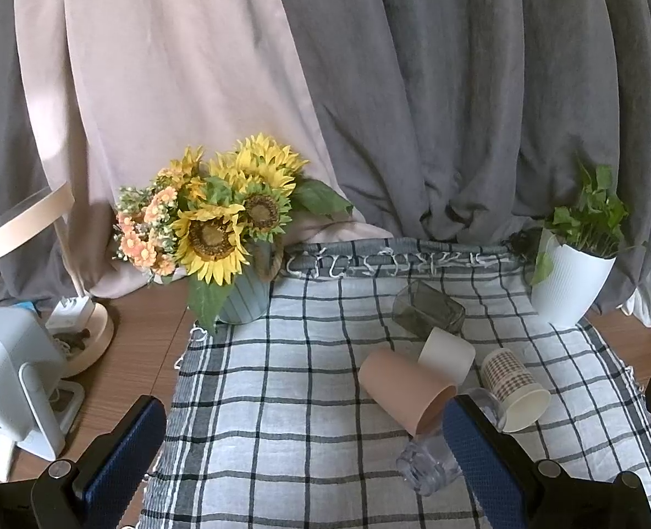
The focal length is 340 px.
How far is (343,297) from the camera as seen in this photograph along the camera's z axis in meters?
0.572

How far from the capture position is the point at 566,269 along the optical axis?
0.421m

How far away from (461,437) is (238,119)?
1.709 ft

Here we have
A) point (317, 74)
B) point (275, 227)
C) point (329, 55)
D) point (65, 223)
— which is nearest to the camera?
point (275, 227)

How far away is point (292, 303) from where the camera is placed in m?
0.566

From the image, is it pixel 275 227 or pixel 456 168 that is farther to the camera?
pixel 456 168

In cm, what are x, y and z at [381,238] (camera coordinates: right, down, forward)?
(10.6, -4.9, 63.1)

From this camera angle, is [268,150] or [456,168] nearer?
[268,150]

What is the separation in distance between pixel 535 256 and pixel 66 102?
3.005ft

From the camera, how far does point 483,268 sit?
1.996 ft

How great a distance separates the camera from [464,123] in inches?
19.16

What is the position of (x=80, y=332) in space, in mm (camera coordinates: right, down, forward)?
(-430, 109, 470)

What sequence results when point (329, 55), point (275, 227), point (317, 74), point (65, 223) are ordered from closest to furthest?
point (275, 227) → point (329, 55) → point (317, 74) → point (65, 223)

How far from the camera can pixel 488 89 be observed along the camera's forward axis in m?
0.414

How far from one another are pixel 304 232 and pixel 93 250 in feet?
1.481

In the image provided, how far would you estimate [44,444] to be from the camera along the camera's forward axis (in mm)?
293

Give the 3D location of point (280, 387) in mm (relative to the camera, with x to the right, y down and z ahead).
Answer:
(-59, 162, 423)

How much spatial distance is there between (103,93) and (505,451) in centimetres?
59.9

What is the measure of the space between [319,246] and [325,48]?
1.140 ft

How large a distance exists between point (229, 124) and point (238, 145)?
40 millimetres

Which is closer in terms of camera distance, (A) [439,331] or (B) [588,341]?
(A) [439,331]

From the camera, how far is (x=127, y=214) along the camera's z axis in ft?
1.140

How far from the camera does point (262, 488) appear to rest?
30.4 cm
